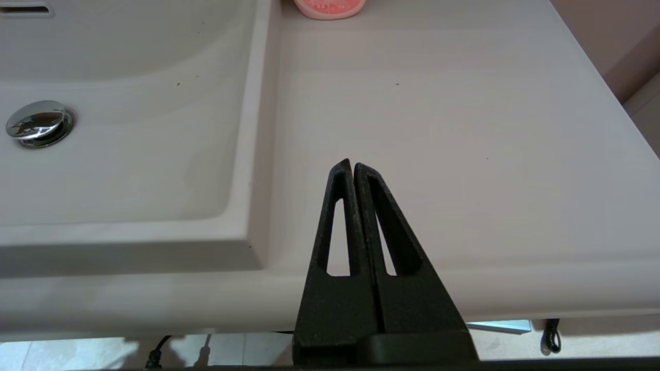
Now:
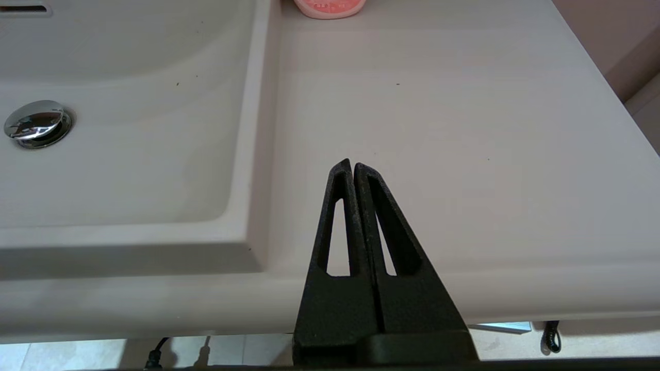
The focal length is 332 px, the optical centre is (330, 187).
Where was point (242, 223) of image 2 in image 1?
[242, 221]
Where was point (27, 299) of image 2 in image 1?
[29, 297]
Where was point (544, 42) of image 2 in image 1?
[542, 43]
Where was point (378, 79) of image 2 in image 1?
[378, 79]
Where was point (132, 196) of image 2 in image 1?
[133, 195]
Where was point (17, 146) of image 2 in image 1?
[19, 146]
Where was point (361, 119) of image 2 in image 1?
[361, 119]
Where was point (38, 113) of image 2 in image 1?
[39, 113]
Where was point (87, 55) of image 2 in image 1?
[88, 56]
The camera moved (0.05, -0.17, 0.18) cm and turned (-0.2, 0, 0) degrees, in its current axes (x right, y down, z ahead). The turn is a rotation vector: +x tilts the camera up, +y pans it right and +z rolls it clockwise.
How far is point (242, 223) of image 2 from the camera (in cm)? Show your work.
Same point in image 1: (242, 221)
Lens distortion: small
Without the rotation = (242, 221) rotated by (0.2, 0, 0) degrees = (242, 220)
Shift in y = 220 - 223 = -3 px, too small to triangulate
Depth by eye ≈ 21.4 cm
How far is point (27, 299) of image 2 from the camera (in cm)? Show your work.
Same point in image 1: (29, 297)
Lens distortion: small
Without the rotation = (29, 297) rotated by (0.2, 0, 0) degrees = (29, 296)
Shift in y = 296 - 299 = -3 px, too small to triangulate
Depth by eye ≈ 23.3 cm
